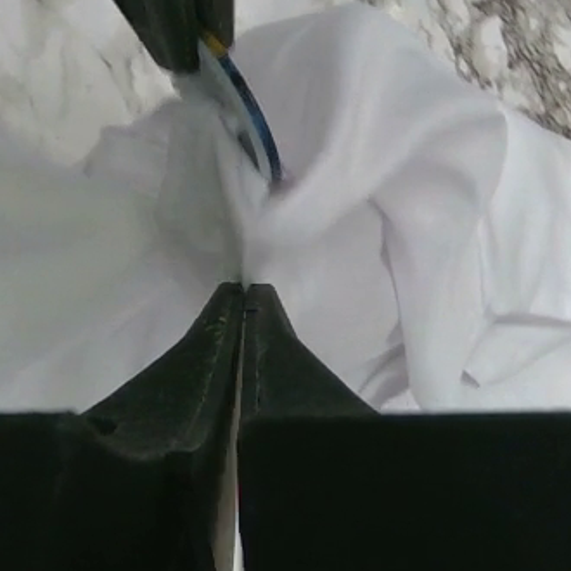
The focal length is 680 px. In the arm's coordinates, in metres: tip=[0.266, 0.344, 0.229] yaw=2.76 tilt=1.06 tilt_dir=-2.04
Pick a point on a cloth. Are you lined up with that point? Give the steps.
Cloth: at (30, 307)
Going straight down, the gripper lands at: (205, 324)
Error right in the image ≈ -0.085 m
Error up in the image ≈ 0.009 m
Image right, in the arm's axes = (cos(yaw), sin(yaw)) = (cos(2.76), sin(2.76)) = (-0.928, 0.372)
Image up, in the arm's axes = (-sin(yaw), cos(yaw)) = (-0.372, -0.928)
Move = error right · image right + error up · image up = -0.085 · (-0.928, 0.372) + 0.009 · (-0.372, -0.928) = (0.076, -0.040) m
Target = tip + move = (0.266, 0.344) + (0.076, -0.040) = (0.342, 0.304) m
Distance to move = √(0.076² + (-0.040)²) = 0.086 m
Lined up (within 0.02 m)? 0.086 ≥ 0.02, so no
